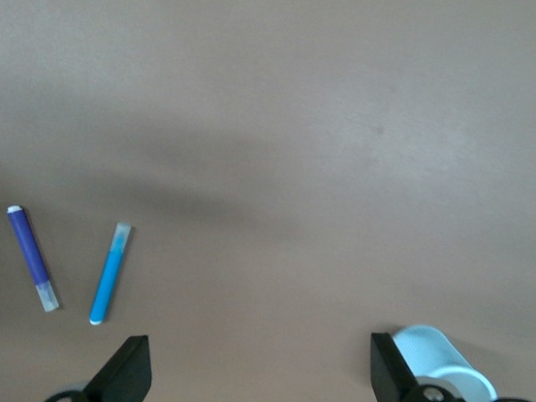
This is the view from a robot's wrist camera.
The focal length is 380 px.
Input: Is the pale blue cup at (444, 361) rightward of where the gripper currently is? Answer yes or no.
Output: Yes
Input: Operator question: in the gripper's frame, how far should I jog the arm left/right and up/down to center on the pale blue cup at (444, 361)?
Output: 7.0 inches to the right, then 5.1 inches down
